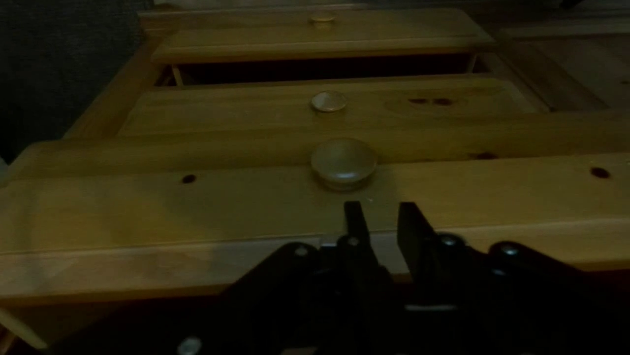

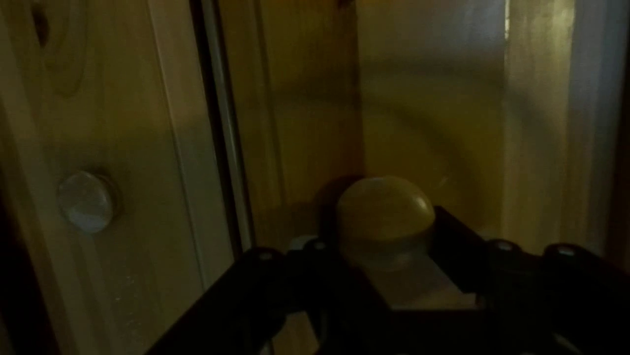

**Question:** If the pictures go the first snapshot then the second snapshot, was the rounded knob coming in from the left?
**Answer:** No

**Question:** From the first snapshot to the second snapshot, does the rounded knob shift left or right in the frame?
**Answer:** Left

